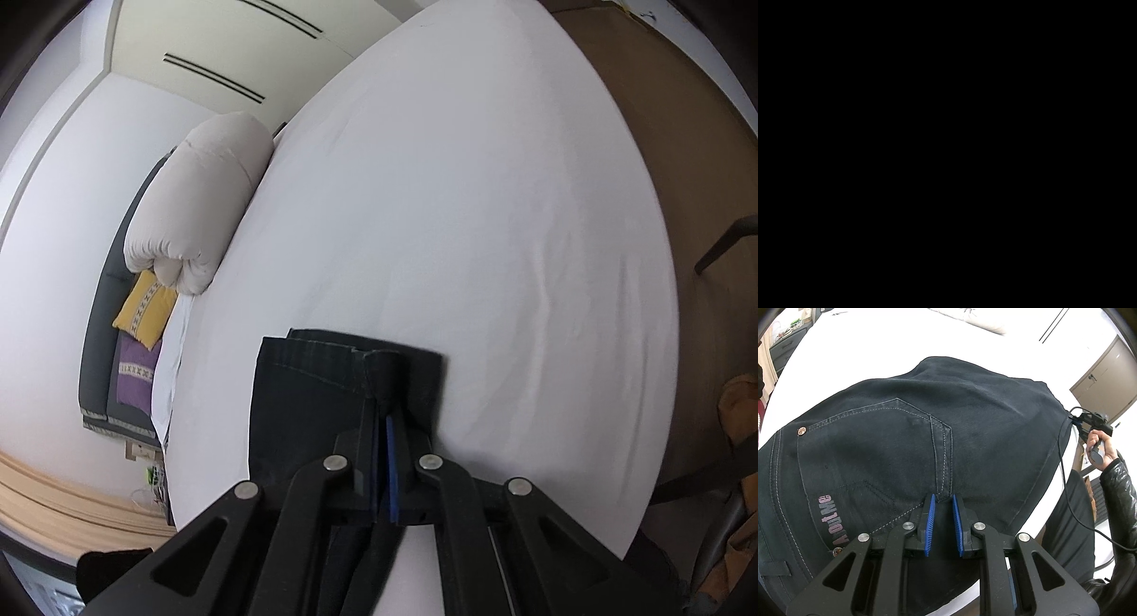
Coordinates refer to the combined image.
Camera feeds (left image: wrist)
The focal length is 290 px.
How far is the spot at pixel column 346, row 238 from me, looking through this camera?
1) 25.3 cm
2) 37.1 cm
1
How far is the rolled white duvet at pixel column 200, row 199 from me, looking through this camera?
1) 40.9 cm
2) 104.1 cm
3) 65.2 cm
3
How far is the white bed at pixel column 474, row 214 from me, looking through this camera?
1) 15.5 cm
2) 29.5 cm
1
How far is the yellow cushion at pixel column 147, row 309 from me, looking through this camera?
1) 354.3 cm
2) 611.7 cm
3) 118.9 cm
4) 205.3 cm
3
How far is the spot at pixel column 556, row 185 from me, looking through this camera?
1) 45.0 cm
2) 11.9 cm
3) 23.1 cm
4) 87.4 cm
2
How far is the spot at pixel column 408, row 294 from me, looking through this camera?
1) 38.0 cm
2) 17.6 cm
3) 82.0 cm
2
